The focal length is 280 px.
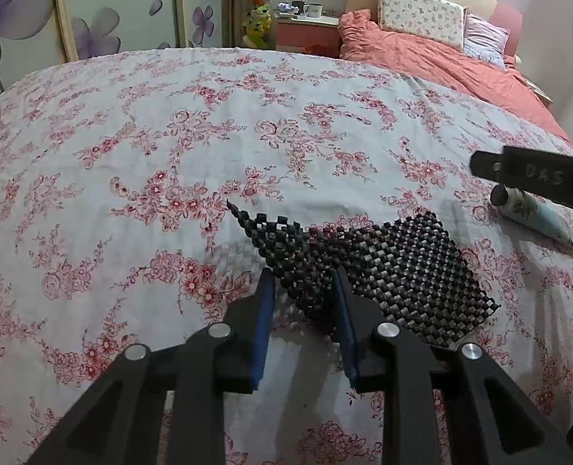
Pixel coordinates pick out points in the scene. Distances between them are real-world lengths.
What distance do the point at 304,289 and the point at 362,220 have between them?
0.059 meters

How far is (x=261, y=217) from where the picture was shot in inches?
5.53

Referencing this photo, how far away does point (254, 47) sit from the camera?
1.740 m

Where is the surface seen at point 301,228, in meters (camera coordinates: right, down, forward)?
(0.007, -0.002, 0.143)

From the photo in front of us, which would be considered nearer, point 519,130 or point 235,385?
point 235,385

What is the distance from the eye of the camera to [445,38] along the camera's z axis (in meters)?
1.326

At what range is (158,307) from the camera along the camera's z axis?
12.0 cm

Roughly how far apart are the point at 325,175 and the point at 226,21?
86.65 inches

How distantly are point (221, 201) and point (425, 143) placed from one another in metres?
0.172

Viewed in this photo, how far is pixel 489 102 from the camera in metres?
0.934

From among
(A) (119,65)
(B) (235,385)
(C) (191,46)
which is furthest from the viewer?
(C) (191,46)

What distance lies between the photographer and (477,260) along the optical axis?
14.3 cm

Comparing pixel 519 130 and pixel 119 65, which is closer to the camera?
pixel 519 130

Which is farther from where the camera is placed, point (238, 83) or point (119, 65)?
point (119, 65)

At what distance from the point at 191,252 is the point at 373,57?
4.064 ft

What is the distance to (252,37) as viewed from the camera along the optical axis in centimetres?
168.1

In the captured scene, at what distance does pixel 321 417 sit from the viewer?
0.097 metres

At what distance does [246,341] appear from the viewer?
0.077 m

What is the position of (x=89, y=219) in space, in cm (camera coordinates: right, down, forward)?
(-12.6, -0.6, 14.5)

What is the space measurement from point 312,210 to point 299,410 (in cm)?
10.6

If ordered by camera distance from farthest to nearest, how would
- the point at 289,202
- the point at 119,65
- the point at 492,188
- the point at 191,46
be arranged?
the point at 191,46
the point at 119,65
the point at 492,188
the point at 289,202

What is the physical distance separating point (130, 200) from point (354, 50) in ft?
4.334

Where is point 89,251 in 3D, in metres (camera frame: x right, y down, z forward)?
(-0.115, 0.013, 0.133)
